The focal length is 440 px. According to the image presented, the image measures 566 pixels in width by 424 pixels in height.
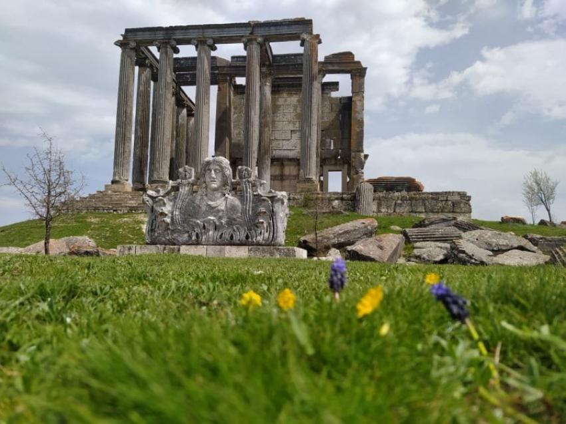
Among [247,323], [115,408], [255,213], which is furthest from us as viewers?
[255,213]

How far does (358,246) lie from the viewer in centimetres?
1407

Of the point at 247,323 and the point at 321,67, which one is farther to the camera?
the point at 321,67

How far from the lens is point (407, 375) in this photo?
144 centimetres

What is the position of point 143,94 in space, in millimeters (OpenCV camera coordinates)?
(-10765, -9120, 34023)

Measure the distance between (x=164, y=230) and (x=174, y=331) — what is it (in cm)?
1287

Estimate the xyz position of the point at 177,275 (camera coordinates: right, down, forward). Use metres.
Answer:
(-1.32, 0.79, 5.50)

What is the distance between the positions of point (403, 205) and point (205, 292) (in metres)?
24.2

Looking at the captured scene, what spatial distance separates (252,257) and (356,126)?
2758cm

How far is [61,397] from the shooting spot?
52.9 inches

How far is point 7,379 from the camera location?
1785 millimetres

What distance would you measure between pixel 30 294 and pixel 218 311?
1.39m

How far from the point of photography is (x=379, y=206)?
2671cm

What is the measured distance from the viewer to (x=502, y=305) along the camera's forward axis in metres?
2.30

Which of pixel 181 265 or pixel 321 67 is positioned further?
pixel 321 67

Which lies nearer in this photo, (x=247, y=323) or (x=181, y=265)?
(x=247, y=323)

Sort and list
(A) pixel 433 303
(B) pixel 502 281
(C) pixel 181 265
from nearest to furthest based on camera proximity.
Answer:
1. (A) pixel 433 303
2. (B) pixel 502 281
3. (C) pixel 181 265

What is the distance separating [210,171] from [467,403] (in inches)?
498

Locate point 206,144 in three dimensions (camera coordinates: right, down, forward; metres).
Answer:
(-5.37, -4.72, 30.87)

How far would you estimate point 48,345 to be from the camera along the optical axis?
2.12m

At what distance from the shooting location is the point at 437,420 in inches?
46.1

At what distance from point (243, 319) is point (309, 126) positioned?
93.6 ft

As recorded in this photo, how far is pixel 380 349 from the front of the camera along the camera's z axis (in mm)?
1579
